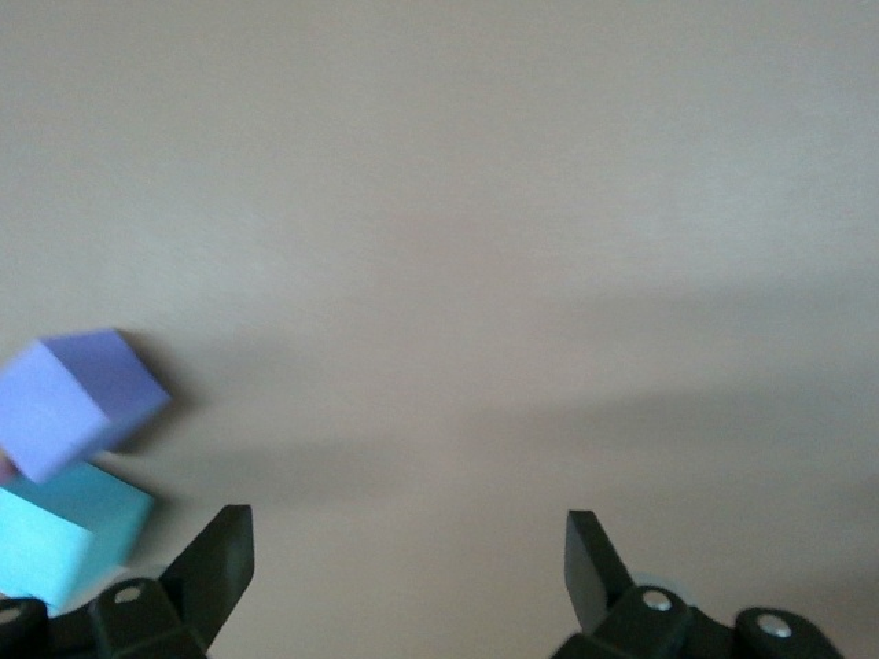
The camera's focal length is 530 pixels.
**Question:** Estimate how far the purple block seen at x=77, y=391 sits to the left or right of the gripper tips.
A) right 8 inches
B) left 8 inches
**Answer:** B

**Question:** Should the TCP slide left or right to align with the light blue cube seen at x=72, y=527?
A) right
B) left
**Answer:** B

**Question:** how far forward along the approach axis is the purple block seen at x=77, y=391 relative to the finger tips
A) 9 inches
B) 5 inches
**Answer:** B

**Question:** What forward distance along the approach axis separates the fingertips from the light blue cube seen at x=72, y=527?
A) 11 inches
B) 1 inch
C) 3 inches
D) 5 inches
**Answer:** D

